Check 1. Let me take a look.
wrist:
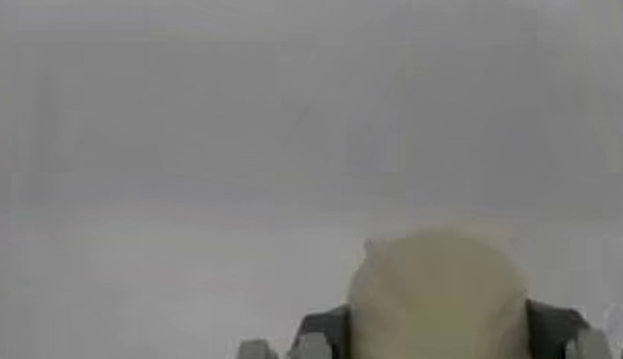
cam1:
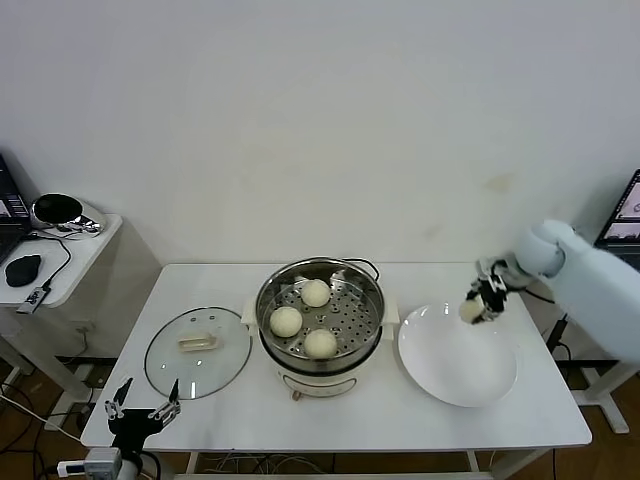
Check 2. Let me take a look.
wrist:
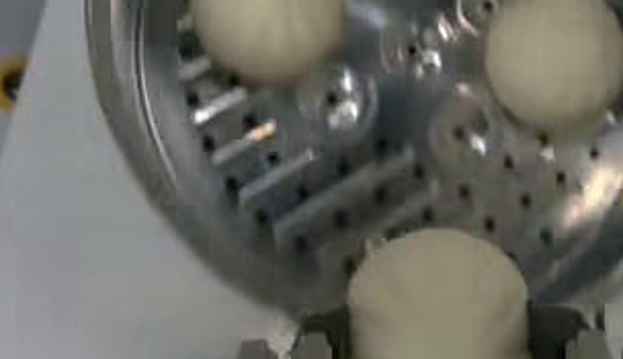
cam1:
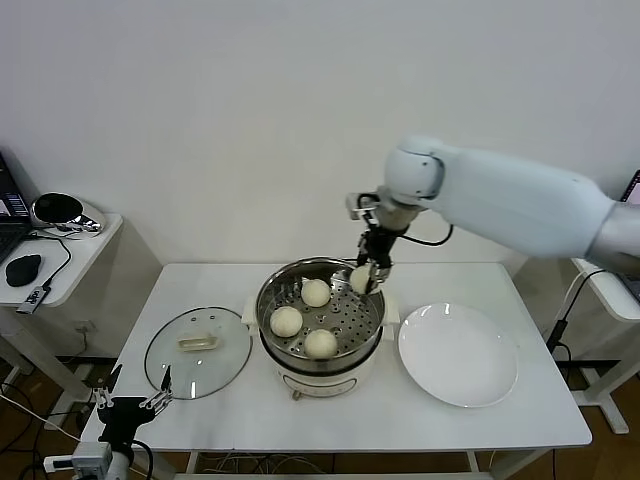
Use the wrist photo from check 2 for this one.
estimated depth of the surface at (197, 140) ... 36 centimetres
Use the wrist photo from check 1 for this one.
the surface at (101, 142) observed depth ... 30 centimetres
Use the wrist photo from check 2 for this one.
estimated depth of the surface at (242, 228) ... 35 centimetres
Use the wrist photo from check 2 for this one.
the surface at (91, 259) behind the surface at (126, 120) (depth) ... 21 centimetres
